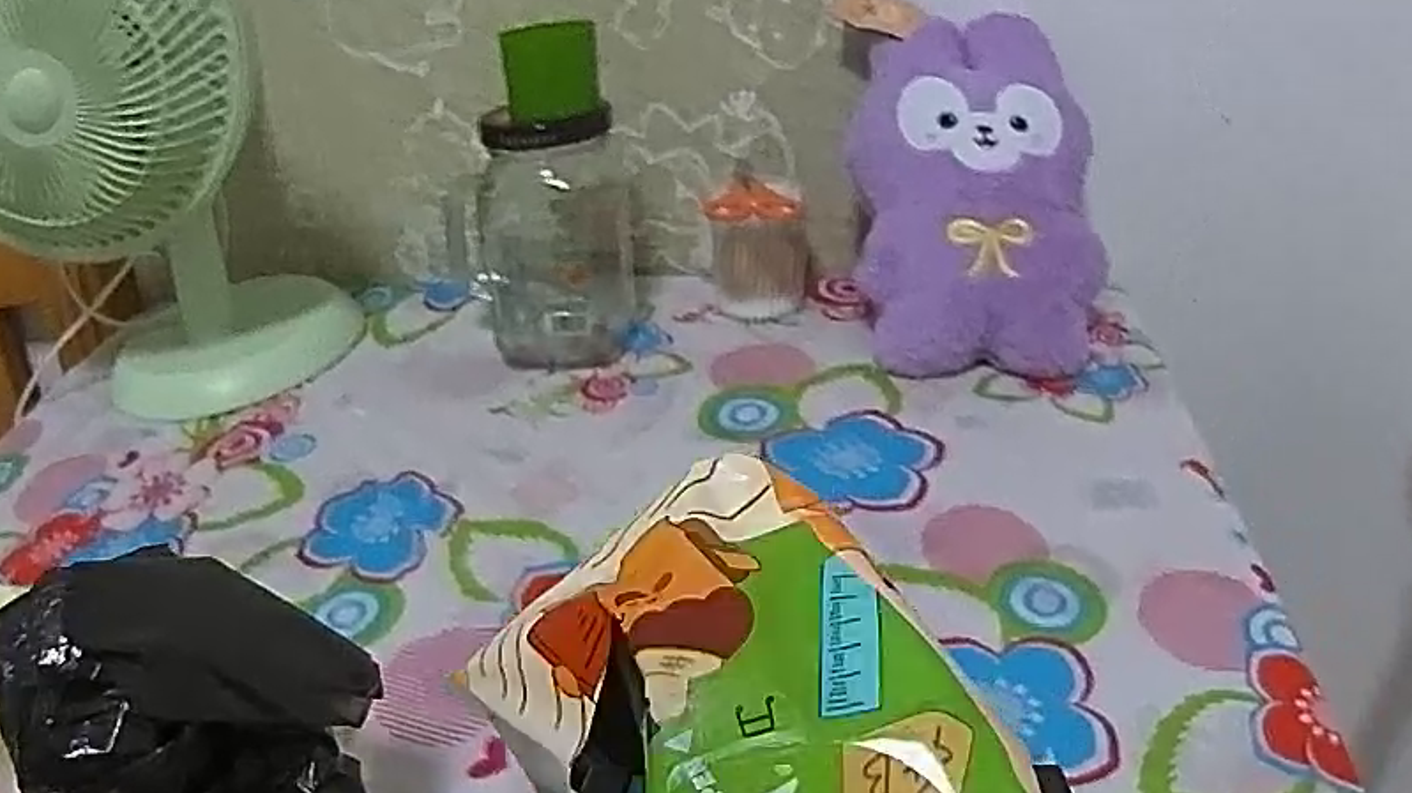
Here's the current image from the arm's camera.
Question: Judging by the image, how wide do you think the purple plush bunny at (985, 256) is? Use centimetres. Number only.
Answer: 12.0

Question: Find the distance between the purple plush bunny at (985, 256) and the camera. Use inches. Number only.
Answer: 21.9

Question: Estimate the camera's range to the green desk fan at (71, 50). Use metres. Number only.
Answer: 0.395

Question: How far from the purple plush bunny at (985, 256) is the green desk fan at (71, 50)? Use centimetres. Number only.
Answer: 48.3

